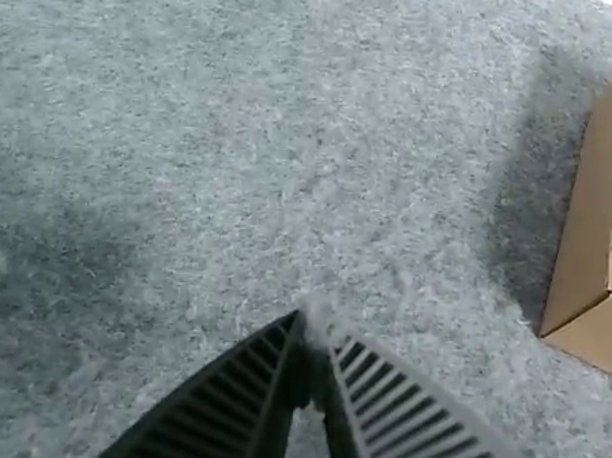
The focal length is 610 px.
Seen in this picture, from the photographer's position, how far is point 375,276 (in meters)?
0.254

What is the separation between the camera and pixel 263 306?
24.0 cm

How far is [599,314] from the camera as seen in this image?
0.219m

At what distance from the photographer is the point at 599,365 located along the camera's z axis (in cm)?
24.5

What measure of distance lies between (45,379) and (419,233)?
0.508ft

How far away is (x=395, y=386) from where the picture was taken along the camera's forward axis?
10.1cm

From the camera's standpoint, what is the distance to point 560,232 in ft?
0.918

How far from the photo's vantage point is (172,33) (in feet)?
0.996

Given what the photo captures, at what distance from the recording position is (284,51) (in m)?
0.309

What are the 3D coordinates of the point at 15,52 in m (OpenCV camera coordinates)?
(-0.128, -0.078, 0.283)

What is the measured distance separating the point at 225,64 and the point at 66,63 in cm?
7.0

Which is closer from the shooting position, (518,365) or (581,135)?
(518,365)

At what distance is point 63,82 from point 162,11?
0.208 feet

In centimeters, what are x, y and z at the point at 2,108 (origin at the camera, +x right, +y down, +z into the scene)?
(-12.7, -5.0, 26.7)

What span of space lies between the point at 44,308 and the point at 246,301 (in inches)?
2.81

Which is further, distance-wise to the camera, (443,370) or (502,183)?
(502,183)

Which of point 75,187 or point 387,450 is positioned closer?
point 387,450
